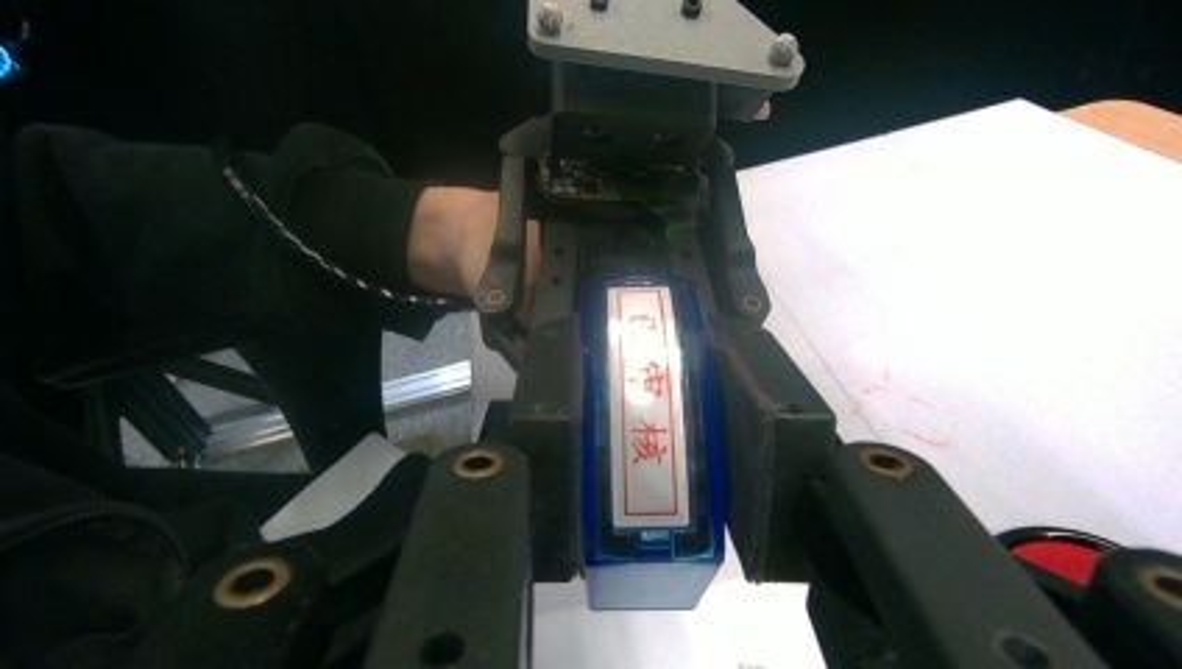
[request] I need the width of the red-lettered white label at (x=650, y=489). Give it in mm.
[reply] roughly 10mm
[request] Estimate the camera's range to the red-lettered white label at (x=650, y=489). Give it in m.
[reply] roughly 0.083m
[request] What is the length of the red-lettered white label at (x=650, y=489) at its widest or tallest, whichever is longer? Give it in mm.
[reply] roughly 37mm
